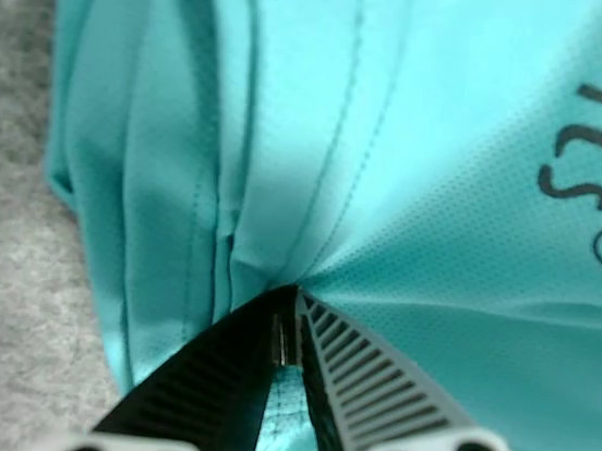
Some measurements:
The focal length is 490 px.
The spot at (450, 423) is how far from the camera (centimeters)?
8.2 centimeters

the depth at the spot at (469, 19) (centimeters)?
9.5 centimeters

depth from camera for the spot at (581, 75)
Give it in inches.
4.0 inches

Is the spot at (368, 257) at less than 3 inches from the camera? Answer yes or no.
No

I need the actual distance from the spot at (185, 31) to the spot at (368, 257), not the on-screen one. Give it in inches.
2.5 inches

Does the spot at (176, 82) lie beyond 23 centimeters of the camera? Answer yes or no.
No

